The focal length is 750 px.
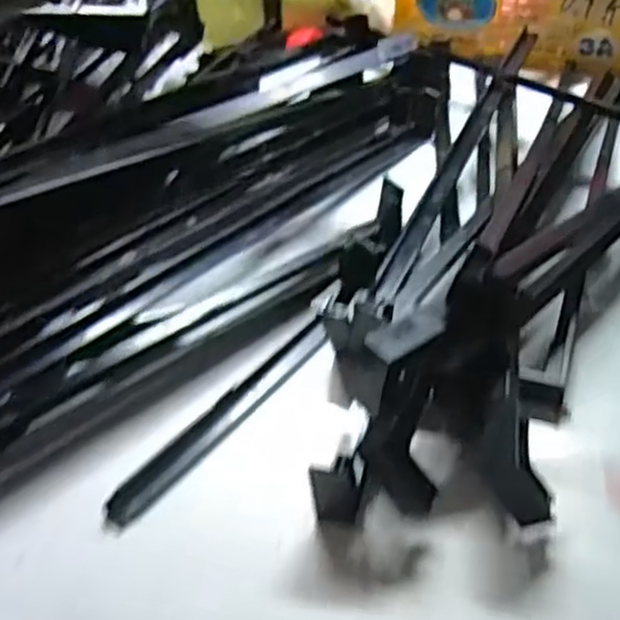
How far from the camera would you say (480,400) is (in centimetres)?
50.1

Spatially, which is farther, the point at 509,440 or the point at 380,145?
the point at 380,145

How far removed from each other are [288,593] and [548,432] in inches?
8.19

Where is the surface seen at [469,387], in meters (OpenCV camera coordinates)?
(0.107, 0.051, 0.503)

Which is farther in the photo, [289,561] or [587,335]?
[587,335]

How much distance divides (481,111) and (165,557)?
1.749 ft

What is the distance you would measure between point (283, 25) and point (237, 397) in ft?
1.937

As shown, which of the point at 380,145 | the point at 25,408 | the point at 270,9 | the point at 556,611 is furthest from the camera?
the point at 270,9

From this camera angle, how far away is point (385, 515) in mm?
503

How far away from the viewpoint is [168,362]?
599mm

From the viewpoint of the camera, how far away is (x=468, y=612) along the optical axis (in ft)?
1.495

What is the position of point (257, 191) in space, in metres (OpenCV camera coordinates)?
(-0.049, -0.116, 0.733)

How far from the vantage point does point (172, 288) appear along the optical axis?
0.639 metres

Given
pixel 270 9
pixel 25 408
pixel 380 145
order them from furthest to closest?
pixel 270 9
pixel 380 145
pixel 25 408

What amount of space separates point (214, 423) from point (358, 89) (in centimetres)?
46.1

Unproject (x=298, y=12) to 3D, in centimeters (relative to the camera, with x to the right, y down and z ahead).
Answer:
(-1.7, -40.0, 98.0)

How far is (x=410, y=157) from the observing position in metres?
0.792

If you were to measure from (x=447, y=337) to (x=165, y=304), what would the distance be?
23.9 centimetres

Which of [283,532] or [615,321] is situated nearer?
[283,532]

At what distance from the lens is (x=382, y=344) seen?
489 mm

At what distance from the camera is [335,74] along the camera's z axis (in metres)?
0.850

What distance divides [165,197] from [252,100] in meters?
0.176

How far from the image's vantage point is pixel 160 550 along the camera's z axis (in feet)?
1.666
